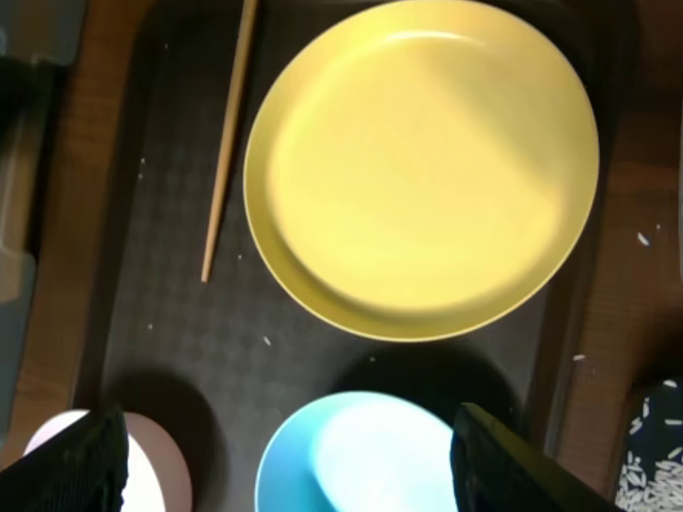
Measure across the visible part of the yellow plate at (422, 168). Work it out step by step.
Real size ≈ 18.5 cm
Edge pixels: (245, 169), (597, 169)
Size in the image = 597 - 245 = 352 px
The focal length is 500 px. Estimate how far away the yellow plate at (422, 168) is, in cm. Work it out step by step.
Distance from the camera = focal length · real size / size in the image = 500 · 18.5 / 352 = 26.3 cm
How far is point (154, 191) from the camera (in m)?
0.35
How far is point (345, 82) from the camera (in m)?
0.30
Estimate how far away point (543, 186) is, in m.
0.25
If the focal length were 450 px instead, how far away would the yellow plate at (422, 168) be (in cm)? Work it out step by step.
Distance from the camera = focal length · real size / size in the image = 450 · 18.5 / 352 = 23.7 cm
